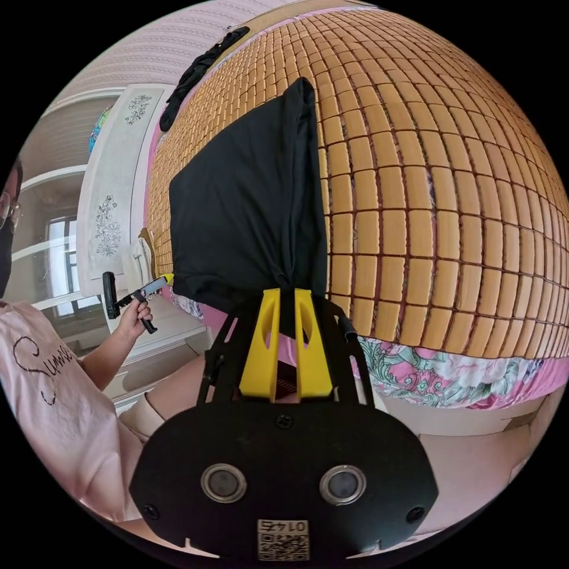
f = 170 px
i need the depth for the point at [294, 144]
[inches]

5.3

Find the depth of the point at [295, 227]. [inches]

6.5

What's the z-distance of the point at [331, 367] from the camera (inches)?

2.6

